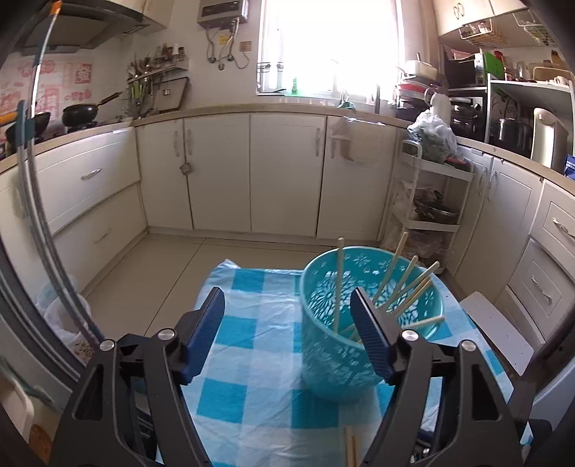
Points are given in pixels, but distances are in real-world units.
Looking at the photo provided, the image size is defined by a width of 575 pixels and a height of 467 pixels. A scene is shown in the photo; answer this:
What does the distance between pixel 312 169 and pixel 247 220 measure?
1.509ft

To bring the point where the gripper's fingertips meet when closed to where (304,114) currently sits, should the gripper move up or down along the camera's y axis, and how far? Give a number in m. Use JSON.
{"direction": "up", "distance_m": 0.603}

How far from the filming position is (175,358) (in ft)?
0.203

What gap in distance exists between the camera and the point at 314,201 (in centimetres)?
115.1

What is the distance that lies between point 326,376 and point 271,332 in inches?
5.75

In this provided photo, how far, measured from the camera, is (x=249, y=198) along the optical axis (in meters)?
1.171

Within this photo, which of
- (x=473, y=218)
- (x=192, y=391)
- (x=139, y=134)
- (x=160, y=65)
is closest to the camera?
(x=192, y=391)

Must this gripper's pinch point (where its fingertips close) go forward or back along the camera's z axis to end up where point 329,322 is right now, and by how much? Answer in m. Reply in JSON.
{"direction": "forward", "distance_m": 0.113}

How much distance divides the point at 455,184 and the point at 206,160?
4.394ft

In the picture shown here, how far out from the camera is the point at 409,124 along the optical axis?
2.952 ft

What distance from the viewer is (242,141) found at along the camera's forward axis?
102.3 centimetres

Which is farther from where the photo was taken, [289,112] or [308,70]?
[308,70]

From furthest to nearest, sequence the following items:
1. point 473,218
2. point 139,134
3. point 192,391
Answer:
point 139,134, point 473,218, point 192,391

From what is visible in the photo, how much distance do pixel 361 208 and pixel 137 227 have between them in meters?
1.366

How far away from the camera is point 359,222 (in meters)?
1.187

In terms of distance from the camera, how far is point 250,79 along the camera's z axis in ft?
4.236

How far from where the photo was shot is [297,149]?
1.029 metres

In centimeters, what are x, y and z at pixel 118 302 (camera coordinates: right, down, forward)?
(-81.1, 33.2, 80.3)

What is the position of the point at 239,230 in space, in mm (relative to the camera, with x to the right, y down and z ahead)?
(-268, -20, 1273)

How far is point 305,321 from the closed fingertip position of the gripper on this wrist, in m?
0.051

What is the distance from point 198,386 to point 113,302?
94.8 centimetres

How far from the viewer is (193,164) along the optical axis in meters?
1.084

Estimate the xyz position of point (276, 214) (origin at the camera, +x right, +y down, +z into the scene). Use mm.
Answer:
(-49, -101, 1208)

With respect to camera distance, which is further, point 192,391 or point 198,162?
point 198,162

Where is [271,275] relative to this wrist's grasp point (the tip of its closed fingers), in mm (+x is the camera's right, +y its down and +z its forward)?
(-27, 44, 279)

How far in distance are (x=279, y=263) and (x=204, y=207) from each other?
0.538 meters

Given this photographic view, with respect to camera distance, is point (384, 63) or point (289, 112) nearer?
point (289, 112)
